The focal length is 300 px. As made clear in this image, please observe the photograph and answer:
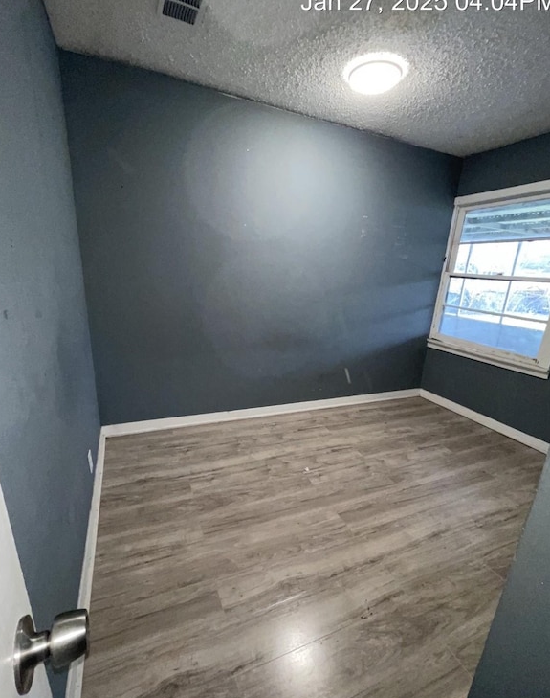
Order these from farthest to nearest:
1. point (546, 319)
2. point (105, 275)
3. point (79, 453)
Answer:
point (546, 319), point (105, 275), point (79, 453)

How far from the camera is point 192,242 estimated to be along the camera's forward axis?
2.33 metres

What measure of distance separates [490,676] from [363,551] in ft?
2.58

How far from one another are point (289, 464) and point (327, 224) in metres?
2.03

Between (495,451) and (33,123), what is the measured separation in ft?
11.4

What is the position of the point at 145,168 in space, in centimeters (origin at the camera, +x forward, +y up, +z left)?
(212, 121, 87)

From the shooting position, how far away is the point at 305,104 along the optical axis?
2289 mm

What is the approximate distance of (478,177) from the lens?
2976mm

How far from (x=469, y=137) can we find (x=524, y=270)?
48.1 inches

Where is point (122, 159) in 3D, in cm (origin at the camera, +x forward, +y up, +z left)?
(206, 123, 100)

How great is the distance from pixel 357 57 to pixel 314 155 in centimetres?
79

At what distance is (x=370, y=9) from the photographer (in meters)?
1.45

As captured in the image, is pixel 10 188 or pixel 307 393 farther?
pixel 307 393

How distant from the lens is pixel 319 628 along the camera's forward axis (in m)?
1.14

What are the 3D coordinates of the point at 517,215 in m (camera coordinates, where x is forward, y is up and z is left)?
(2.80, 1.19, -2.19)

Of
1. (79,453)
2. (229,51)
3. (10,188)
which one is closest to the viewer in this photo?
(10,188)

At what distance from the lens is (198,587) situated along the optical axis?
4.15ft

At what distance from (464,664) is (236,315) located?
7.64ft

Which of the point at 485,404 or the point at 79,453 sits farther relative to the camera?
the point at 485,404

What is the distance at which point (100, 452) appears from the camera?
2.11 meters

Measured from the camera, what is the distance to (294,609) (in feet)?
3.93

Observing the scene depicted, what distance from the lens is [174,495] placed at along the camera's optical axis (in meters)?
1.79

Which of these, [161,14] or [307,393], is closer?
[161,14]
